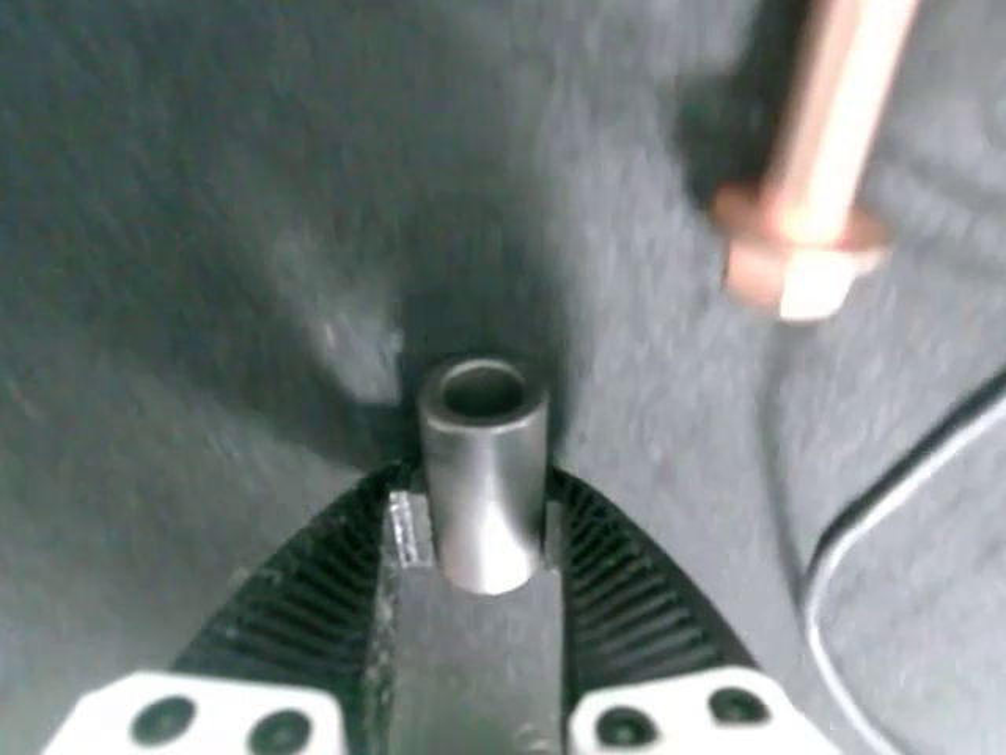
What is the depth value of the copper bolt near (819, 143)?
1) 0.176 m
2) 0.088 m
2) 0.088 m
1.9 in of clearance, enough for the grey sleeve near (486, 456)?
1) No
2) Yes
2) Yes
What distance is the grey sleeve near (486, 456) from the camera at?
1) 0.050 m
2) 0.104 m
2) 0.104 m
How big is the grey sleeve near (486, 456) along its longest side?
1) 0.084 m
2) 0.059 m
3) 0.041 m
3) 0.041 m
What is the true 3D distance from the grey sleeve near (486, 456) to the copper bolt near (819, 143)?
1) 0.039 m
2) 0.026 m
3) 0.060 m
3) 0.060 m
